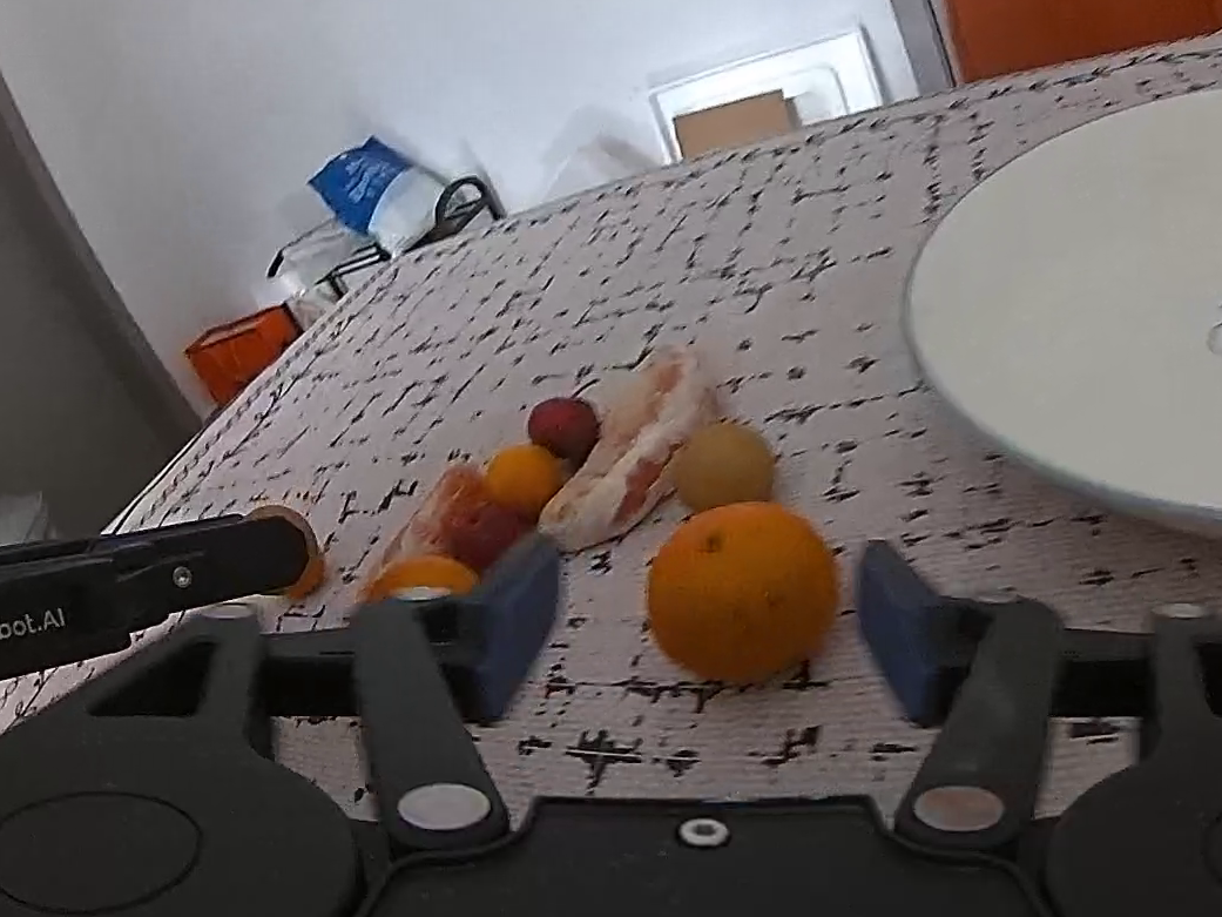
Operator: How much jaw opening does the small orange fruit at [740, 590] require?
[A] 6.6 centimetres
[B] 2.5 centimetres
[C] 4.1 centimetres
Robot: C
Operator: Give the depth of the small orange fruit at [740, 590] relative to the camera.
[A] 45.4 centimetres
[B] 17.5 centimetres
[C] 73.1 centimetres
[D] 28.2 centimetres
Robot: B
Operator: Camera distance of the brown fruit at [727, 463]?
[A] 23.4 centimetres
[B] 49.5 centimetres
[C] 104.8 centimetres
[D] 222.0 centimetres
Robot: A
